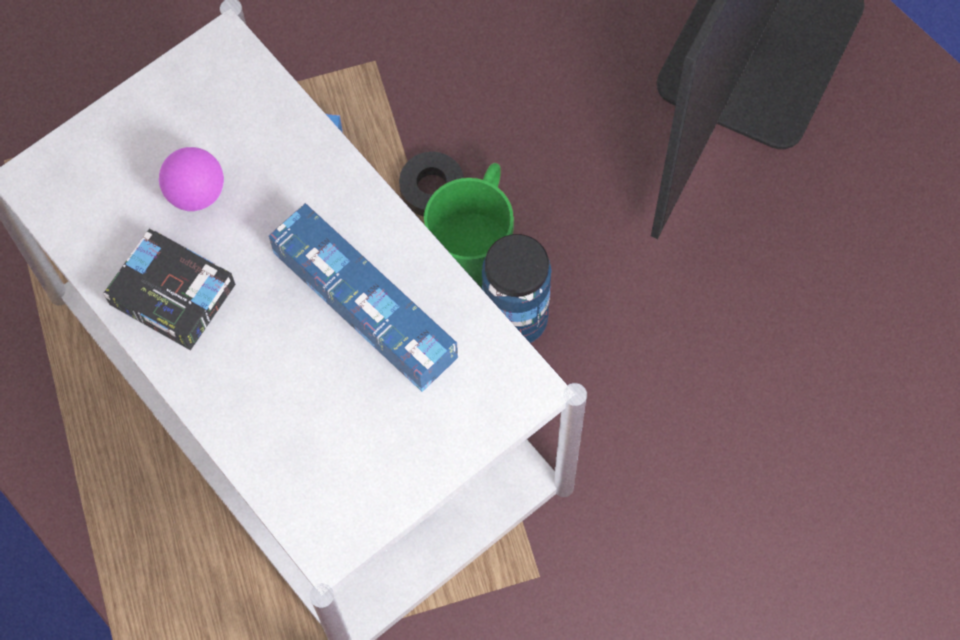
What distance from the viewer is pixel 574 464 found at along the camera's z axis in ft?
5.565

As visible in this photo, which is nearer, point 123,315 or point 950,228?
point 123,315

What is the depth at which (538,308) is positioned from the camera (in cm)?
177.0

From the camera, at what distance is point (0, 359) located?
72.98 inches

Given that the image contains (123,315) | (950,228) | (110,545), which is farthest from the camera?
(950,228)

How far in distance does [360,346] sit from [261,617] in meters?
0.355

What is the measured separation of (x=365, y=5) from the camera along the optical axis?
200.3 centimetres

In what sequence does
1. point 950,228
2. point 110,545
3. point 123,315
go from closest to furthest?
point 123,315, point 110,545, point 950,228

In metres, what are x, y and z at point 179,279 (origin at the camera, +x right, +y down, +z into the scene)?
(-0.258, -0.035, 1.542)

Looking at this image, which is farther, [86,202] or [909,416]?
[909,416]

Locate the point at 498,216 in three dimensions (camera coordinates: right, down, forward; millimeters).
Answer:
(19, -108, 1880)

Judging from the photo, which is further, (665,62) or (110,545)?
(665,62)

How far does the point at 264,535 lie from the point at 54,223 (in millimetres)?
381

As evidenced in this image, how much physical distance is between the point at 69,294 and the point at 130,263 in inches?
13.26

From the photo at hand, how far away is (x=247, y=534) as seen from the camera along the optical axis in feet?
5.850

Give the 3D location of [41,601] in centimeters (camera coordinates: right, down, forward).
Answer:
(-58.9, 37.8, 241.0)

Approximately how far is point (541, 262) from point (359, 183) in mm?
218

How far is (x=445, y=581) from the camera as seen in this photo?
175.8 cm

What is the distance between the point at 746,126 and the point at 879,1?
0.225m

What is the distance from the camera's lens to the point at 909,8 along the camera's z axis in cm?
272.9

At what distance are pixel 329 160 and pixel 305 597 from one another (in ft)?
1.423

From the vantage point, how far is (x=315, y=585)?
1472 millimetres

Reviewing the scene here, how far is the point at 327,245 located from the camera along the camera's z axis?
1.539 m
